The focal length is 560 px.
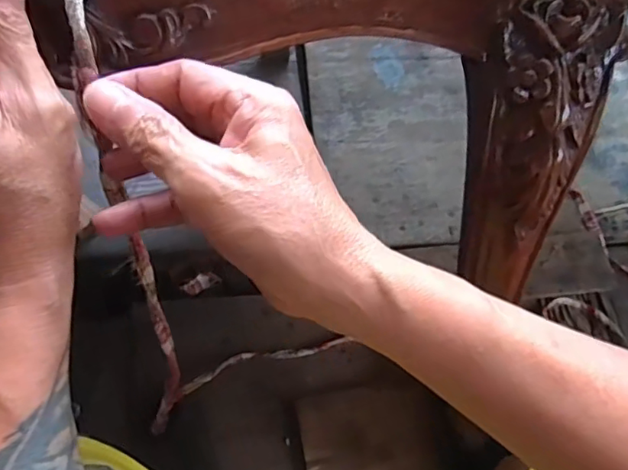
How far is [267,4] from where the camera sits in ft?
0.912

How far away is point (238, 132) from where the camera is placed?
0.230m

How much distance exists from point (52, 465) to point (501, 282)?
290mm

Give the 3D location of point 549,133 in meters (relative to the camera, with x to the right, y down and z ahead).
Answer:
(0.130, -0.055, 0.311)

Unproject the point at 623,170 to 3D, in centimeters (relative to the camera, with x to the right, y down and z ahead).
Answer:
(54.1, -11.2, 99.1)

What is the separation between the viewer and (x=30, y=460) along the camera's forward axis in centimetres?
23.2

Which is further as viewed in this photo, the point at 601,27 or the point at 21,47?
the point at 601,27

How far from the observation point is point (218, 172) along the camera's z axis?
20.8 cm

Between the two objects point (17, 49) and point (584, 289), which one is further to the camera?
point (584, 289)

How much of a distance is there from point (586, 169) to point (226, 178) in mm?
924

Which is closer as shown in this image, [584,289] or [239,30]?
[239,30]

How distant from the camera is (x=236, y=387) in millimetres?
760

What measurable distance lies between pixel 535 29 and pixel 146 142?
208 mm

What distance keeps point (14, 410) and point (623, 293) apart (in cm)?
89.6

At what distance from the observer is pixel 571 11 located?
0.300 meters

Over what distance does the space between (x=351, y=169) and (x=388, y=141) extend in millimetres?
94

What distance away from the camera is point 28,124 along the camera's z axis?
226 mm

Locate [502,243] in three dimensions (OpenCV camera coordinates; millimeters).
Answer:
(122, 5, 363)

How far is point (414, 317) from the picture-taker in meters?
0.219

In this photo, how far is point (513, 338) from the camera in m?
0.224

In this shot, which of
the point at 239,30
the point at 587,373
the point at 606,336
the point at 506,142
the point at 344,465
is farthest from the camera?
the point at 606,336

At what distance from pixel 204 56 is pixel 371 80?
0.791 m

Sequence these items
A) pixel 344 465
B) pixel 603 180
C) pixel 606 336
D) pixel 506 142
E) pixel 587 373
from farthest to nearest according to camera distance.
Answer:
pixel 603 180
pixel 606 336
pixel 344 465
pixel 506 142
pixel 587 373
